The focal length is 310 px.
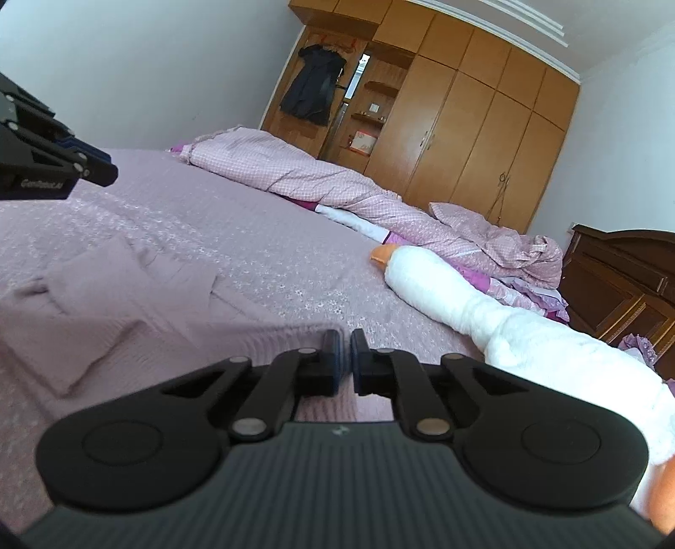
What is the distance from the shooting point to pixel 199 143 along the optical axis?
1.067 m

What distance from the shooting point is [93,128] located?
4.696ft

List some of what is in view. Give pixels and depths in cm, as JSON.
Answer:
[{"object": "cardigan", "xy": [106, 313], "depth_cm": 27.1}]

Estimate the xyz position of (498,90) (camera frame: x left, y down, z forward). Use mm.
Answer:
(-1446, -1600, 2348)

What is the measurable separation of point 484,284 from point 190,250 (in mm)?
987

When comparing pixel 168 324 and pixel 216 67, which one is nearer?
pixel 168 324

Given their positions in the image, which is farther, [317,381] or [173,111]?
[173,111]

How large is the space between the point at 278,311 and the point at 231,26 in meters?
2.892

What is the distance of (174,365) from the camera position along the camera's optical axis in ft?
0.867

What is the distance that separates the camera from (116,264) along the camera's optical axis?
0.352m

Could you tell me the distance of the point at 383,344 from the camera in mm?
466

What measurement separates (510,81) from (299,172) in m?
2.488

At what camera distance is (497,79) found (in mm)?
2318

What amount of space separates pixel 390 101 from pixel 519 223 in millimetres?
1846

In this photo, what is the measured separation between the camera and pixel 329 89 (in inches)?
118.73

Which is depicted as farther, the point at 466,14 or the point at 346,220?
the point at 466,14

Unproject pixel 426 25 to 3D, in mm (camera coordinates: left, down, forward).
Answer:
(-816, -2297, 2335)

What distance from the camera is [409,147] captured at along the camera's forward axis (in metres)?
2.688
